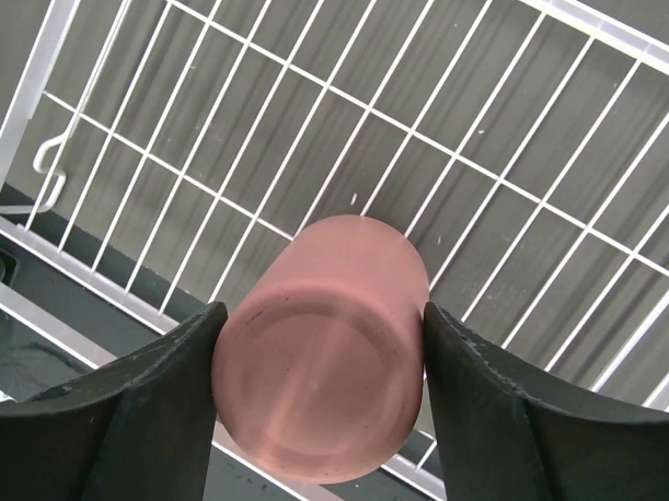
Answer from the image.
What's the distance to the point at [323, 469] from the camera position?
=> Estimated at 11.6 centimetres.
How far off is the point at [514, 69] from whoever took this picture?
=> 25.9 centimetres or so.
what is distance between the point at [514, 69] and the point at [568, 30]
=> About 3.7 centimetres apart.
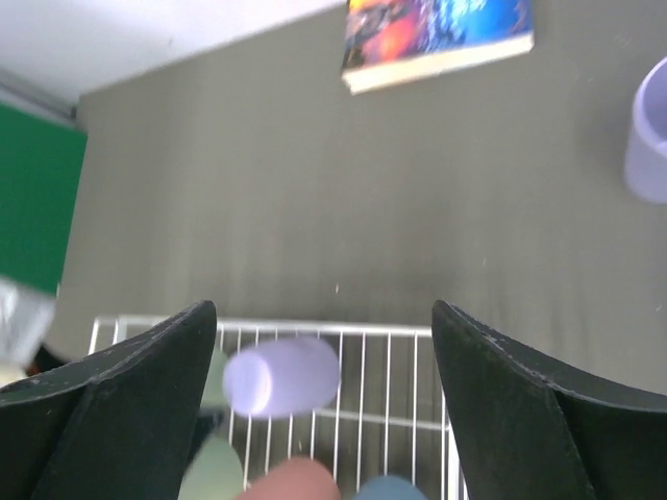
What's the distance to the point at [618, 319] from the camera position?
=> Estimated at 36.1 centimetres.
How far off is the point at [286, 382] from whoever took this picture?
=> 34.4 centimetres or so.
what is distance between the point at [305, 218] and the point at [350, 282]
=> About 10.7 centimetres apart.
